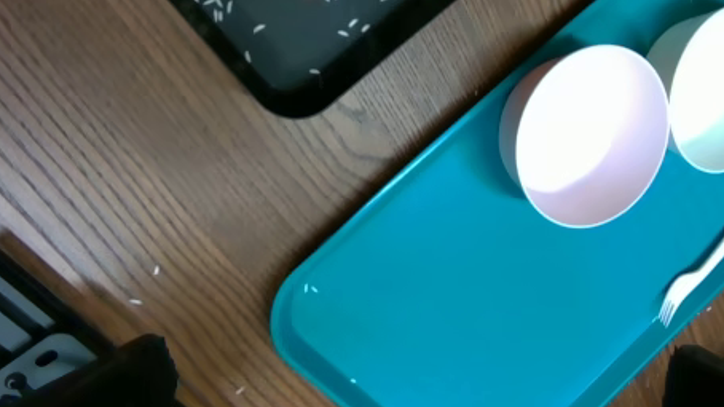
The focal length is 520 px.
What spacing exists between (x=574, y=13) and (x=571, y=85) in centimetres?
5.2

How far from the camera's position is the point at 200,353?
0.348 m

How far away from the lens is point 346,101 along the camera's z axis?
320mm

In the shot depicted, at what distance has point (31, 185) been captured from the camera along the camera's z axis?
292 millimetres

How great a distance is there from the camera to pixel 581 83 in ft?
1.100

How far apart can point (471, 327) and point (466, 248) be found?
0.068 metres

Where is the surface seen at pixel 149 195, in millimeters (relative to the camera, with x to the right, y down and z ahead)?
(-119, -5, 308)

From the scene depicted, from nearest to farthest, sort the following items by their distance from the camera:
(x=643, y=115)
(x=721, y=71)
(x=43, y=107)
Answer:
1. (x=43, y=107)
2. (x=643, y=115)
3. (x=721, y=71)

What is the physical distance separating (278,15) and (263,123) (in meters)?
0.062

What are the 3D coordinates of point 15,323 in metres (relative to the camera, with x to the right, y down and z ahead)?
(-0.179, 0.062, 0.292)

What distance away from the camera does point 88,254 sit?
31.0cm

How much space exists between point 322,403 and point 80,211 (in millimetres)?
206

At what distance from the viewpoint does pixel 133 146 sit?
0.297m

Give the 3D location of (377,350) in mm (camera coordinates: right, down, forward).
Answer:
(12, 106, 380)

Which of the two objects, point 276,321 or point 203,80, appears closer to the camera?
point 203,80

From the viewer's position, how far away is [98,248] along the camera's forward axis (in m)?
0.311

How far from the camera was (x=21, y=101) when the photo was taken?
27.8 cm

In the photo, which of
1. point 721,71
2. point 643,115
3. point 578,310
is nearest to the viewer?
point 643,115

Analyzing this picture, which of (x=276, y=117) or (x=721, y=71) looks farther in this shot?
(x=721, y=71)

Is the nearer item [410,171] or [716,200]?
[410,171]

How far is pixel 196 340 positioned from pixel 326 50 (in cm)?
19.8

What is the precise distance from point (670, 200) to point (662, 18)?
0.152 m

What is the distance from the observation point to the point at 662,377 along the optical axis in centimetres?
48.5
